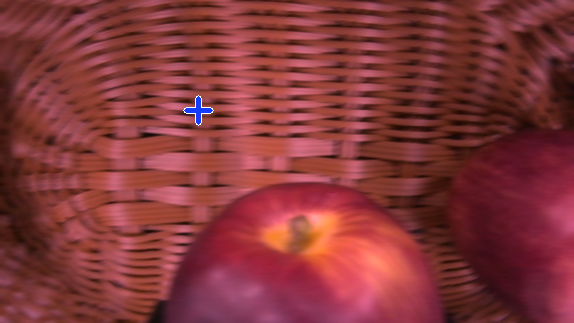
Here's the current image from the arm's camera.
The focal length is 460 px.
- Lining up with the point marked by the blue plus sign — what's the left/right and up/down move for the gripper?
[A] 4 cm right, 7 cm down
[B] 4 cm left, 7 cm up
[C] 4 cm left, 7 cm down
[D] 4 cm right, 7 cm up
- [B]
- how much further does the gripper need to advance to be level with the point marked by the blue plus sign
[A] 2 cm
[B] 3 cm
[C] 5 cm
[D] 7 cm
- [C]
